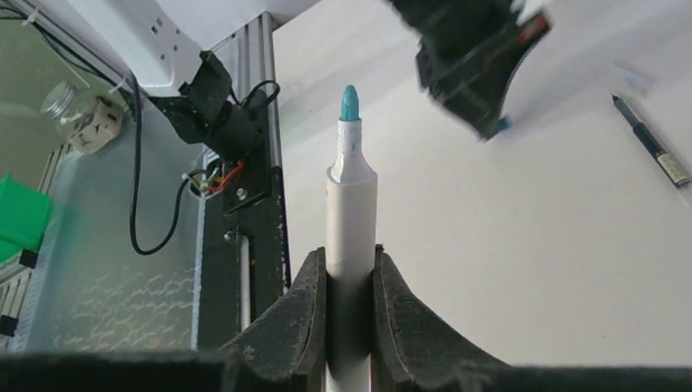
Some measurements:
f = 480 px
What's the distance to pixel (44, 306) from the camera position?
28.6 inches
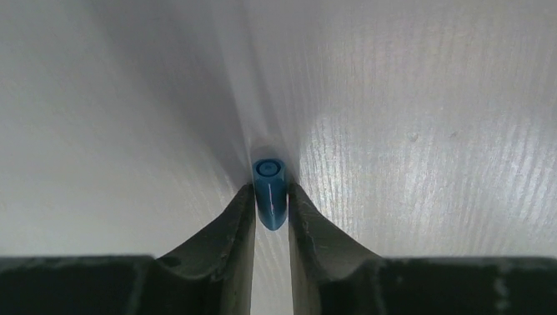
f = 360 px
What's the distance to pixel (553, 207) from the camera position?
6.3 inches
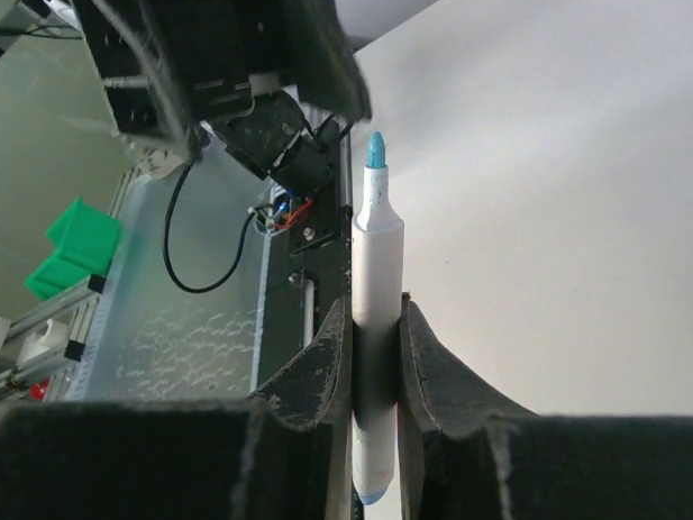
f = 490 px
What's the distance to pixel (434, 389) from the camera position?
3.2 inches
